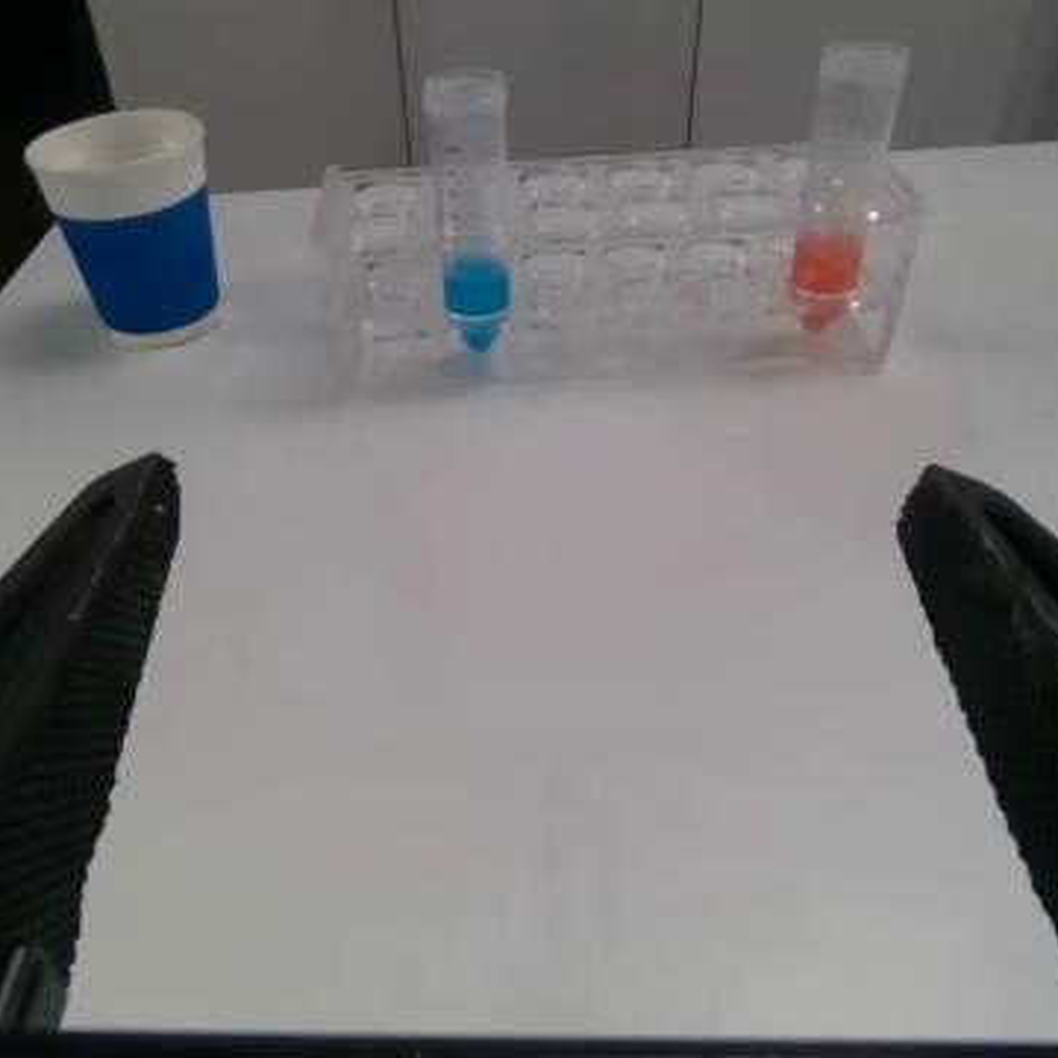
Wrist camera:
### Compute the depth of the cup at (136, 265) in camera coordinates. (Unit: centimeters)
42.9 cm

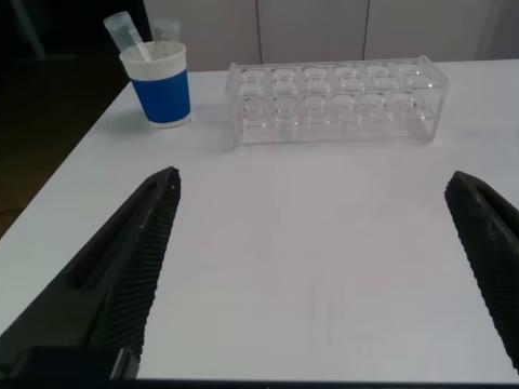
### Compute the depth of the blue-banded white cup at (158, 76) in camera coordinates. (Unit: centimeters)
40.7 cm

